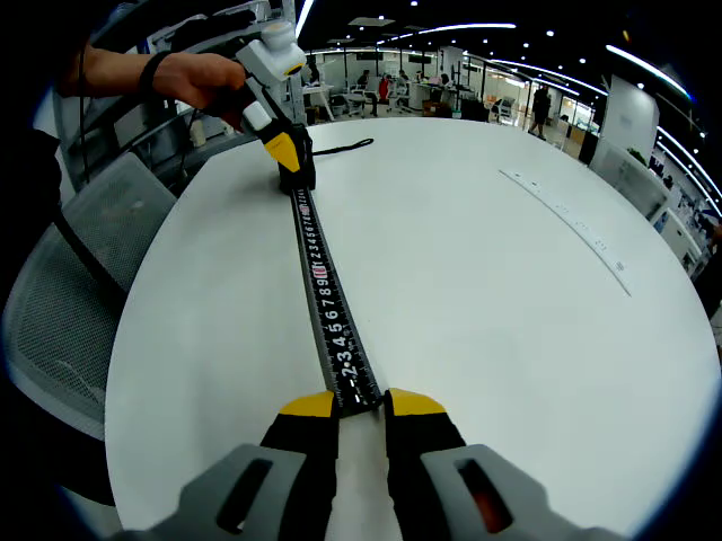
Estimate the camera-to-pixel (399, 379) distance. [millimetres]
135
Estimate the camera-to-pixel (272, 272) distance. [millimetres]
197
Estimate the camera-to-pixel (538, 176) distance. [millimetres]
346
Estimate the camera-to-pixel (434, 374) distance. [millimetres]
135
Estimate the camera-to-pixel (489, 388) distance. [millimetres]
125
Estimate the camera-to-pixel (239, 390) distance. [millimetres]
129
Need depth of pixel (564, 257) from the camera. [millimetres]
198
